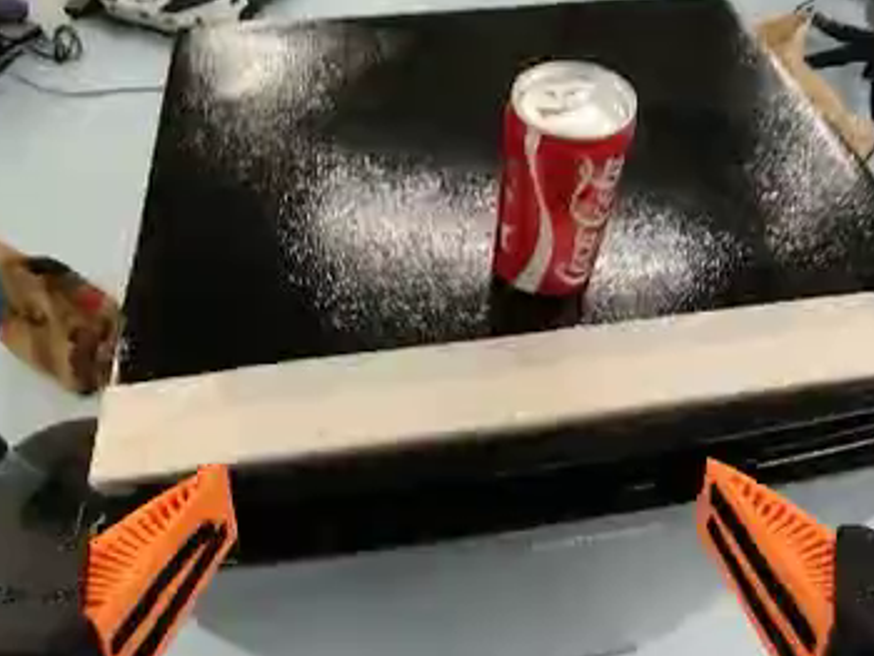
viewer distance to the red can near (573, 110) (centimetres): 25.2
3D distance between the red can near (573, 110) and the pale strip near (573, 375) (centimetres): 12.3
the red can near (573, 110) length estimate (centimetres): 11.2
